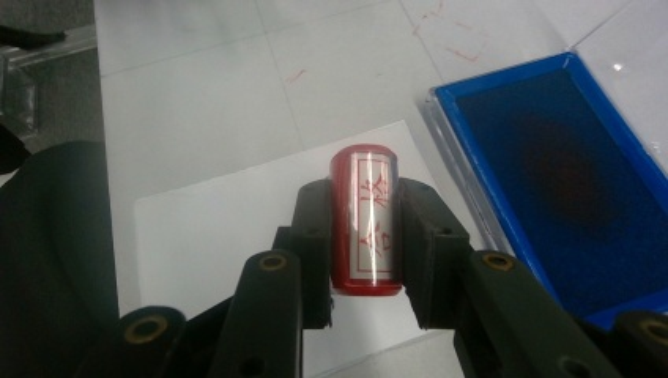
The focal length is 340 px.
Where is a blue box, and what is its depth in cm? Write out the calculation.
Pixel: (563, 181)
Edges: (486, 232), (643, 151)
Size in the image = sqrt((643 - 486)^2 + (232 - 151)^2) = 177 px
Real size: about 8.4 cm
Depth = focal length * real size / size in the image = 340 * 8.4 / 177 = 16.1 cm
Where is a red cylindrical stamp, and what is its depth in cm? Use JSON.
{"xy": [363, 169], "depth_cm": 9.3}
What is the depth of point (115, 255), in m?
0.170
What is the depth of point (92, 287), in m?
0.249
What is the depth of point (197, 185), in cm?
18.0
